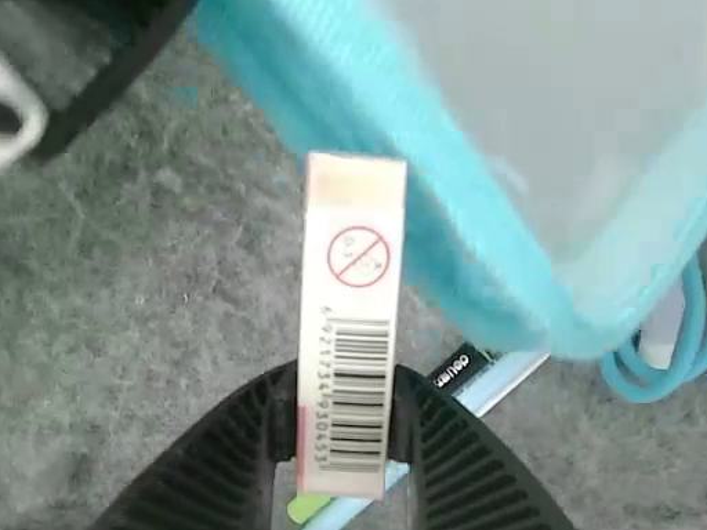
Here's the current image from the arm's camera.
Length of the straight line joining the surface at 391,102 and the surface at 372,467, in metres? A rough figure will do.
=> 0.07 m
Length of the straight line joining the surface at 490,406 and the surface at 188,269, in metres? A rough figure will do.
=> 0.12 m
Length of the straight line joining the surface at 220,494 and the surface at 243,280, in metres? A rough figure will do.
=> 0.13 m
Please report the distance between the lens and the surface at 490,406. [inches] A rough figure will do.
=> 9 in
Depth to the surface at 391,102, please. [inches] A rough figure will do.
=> 5 in
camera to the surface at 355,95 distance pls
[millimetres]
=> 119 mm
